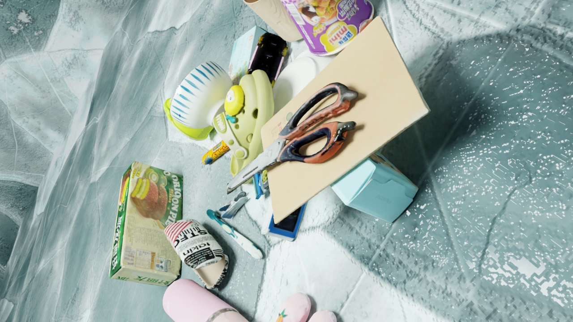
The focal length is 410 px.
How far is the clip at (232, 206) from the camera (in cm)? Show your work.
Endpoints: (220, 215), (246, 194)
True size ~ 5.7 cm
Apparent size = sqrt((246 - 220)**2 + (215 - 194)**2) = 33 px
Distance = focal length * true size / apparent size = 410 * 5.7 / 33 = 70.8 cm
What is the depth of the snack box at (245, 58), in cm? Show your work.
Endpoints: (260, 27), (233, 84)
True size ~ 11.5 cm
Apparent size = sqrt((260 - 233)**2 + (84 - 27)**2) = 63 px
Distance = focal length * true size / apparent size = 410 * 11.5 / 63 = 74.8 cm
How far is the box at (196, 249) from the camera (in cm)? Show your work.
Endpoints: (169, 224), (220, 283)
True size ~ 13.1 cm
Apparent size = sqrt((220 - 169)**2 + (283 - 224)**2) = 78 px
Distance = focal length * true size / apparent size = 410 * 13.1 / 78 = 68.9 cm
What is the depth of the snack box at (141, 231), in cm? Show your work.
Endpoints: (157, 168), (143, 283)
True size ~ 23.2 cm
Apparent size = sqrt((157 - 143)**2 + (283 - 168)**2) = 116 px
Distance = focal length * true size / apparent size = 410 * 23.2 / 116 = 82.0 cm
